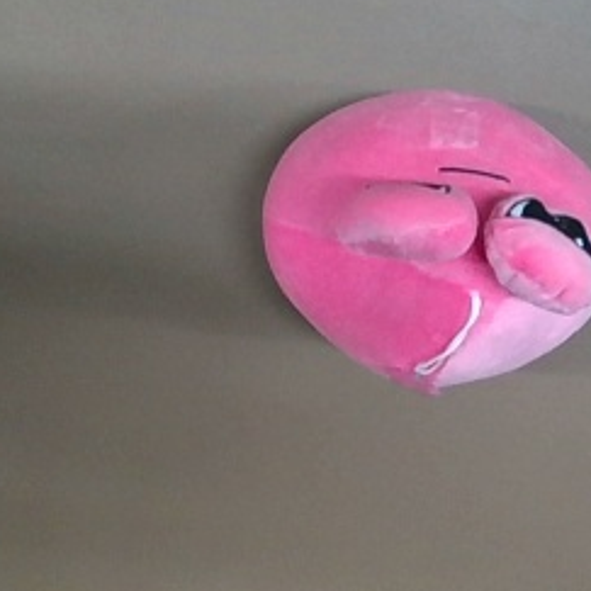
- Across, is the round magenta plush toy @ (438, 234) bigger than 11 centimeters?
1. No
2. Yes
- 2
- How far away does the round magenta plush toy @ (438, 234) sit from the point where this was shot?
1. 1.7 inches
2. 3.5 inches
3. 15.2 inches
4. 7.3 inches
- 3
